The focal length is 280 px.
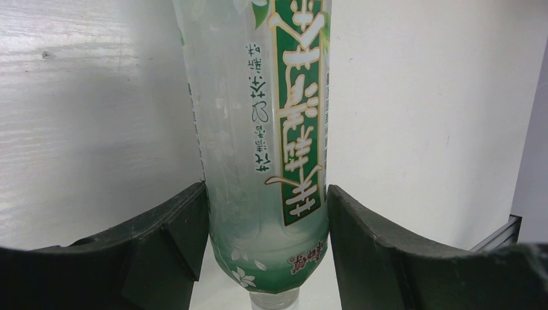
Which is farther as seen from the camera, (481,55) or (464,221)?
(464,221)

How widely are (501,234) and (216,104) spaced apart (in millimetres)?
718

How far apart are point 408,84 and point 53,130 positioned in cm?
30.0

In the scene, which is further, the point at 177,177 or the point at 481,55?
the point at 481,55

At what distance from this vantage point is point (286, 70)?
0.093 metres

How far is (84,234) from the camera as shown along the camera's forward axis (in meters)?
0.152

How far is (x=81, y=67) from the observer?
0.449 feet

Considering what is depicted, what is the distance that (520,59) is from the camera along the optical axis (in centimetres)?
45.2

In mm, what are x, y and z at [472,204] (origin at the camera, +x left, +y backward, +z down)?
(-326, -466, 77)

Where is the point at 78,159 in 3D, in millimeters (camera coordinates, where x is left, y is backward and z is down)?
(103, -144, 0)

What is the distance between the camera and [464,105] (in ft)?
1.230

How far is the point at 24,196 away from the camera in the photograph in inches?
5.29

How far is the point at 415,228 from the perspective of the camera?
36.9 centimetres

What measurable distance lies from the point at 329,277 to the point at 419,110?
0.207m

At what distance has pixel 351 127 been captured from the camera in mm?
256

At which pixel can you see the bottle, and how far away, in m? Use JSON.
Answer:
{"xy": [265, 128], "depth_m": 0.099}

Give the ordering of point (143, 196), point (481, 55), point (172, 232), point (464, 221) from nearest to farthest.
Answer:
1. point (172, 232)
2. point (143, 196)
3. point (481, 55)
4. point (464, 221)

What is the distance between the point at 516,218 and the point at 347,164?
0.588m
